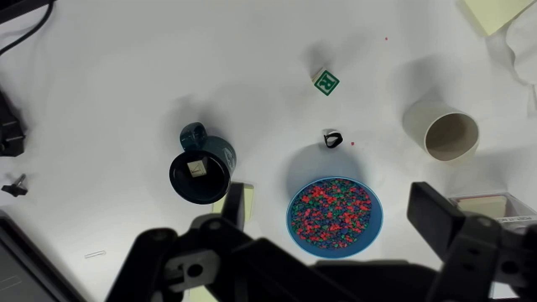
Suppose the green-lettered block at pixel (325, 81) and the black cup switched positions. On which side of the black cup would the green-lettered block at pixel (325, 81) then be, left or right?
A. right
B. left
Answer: B. left
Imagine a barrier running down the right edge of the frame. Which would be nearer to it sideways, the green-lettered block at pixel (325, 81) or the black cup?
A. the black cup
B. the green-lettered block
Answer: B. the green-lettered block
